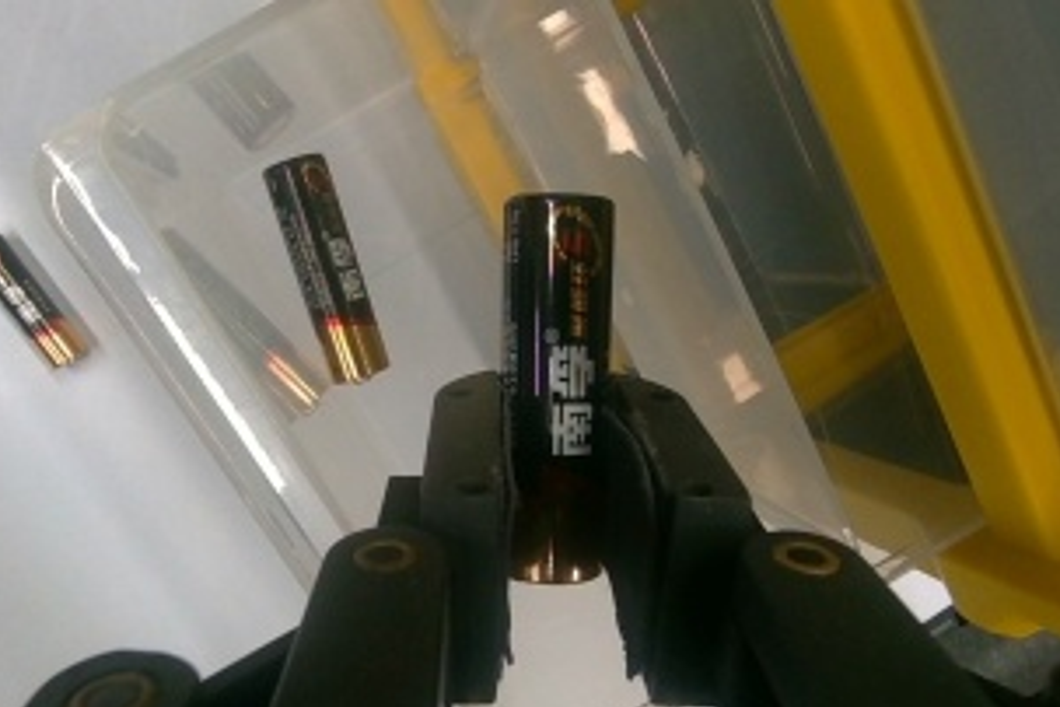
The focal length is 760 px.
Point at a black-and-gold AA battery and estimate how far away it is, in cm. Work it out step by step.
Pixel: (299, 183)
Edges: (291, 159), (364, 378)
Span in pixels = √((364 - 291)² + (378 - 159)²) = 231 px
Physical span ≈ 4.9 cm
Depth = focal length · physical span / span in pixels = 760 · 4.9 / 231 = 16.1 cm
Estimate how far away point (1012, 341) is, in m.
0.106
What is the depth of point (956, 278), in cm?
10.3
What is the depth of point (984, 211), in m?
0.099
